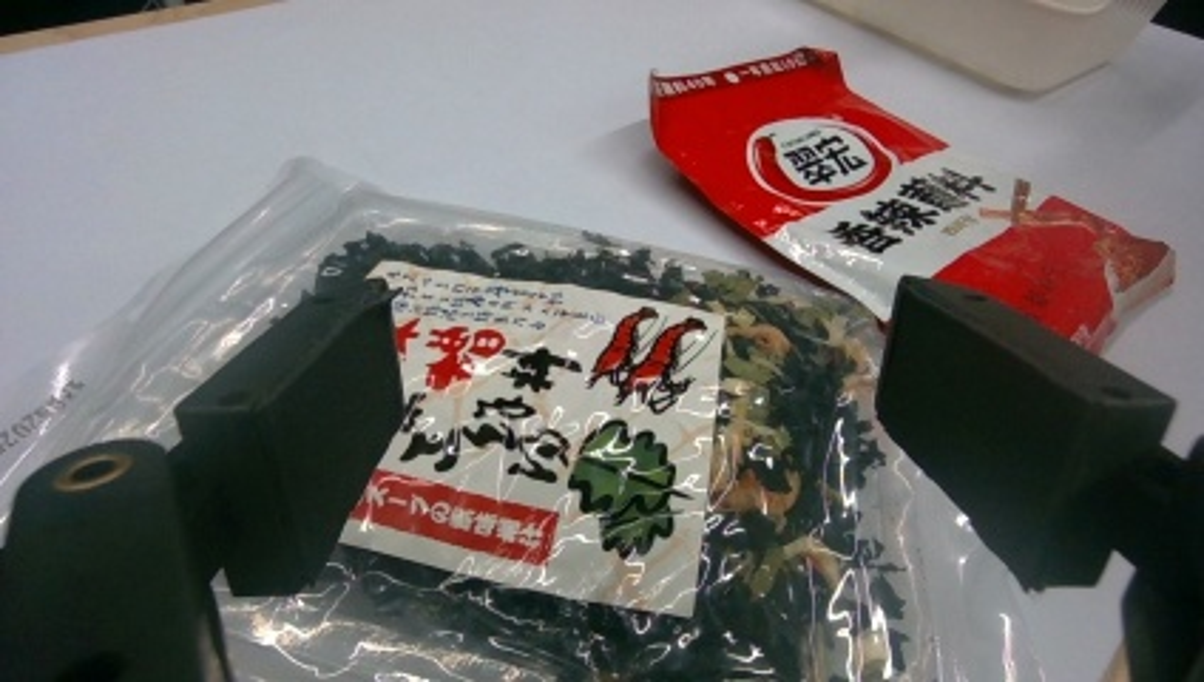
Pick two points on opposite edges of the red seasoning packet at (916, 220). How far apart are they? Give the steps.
True size ≈ 21.2 cm
Edge pixels: (668, 77), (1108, 331)
Apparent size = √((1108 - 668)² + (331 - 77)²) = 508 px
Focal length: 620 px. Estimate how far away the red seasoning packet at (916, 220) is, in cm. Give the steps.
Distance from the camera = focal length × true size / apparent size = 620 × 21.2 / 508 = 25.9 cm
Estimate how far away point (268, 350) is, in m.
0.08
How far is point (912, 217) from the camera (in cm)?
26.5
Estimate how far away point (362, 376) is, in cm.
8.9
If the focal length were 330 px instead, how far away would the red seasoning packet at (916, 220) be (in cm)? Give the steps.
Distance from the camera = focal length × true size / apparent size = 330 × 21.2 / 508 = 13.8 cm
